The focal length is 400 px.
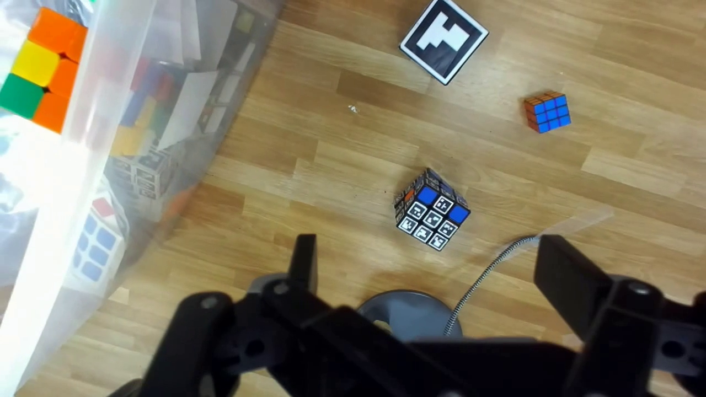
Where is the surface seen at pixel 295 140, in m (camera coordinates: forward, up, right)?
(0.462, 0.069, -0.065)

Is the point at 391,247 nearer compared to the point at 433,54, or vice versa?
the point at 433,54

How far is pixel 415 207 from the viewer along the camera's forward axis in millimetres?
415

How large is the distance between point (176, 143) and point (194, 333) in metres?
0.256

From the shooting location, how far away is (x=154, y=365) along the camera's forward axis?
8.6 centimetres

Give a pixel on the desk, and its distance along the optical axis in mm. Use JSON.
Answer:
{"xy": [331, 182], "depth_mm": 476}

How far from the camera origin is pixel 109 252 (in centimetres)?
32.1

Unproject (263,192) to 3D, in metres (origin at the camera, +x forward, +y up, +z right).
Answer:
(0.489, 0.011, -0.108)

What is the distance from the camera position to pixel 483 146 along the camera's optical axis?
1.452 feet

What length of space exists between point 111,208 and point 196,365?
224mm

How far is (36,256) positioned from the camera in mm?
195

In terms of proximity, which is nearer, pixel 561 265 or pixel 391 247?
pixel 561 265

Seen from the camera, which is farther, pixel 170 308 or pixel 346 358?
pixel 170 308

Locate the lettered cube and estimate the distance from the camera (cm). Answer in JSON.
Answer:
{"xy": [432, 213], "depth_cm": 41.5}

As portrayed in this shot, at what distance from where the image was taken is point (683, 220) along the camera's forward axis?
0.449 meters

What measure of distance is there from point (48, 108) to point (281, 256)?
0.338m

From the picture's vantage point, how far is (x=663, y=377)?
54.6cm

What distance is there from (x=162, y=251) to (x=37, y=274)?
0.351 m

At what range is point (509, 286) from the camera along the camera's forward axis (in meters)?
0.503
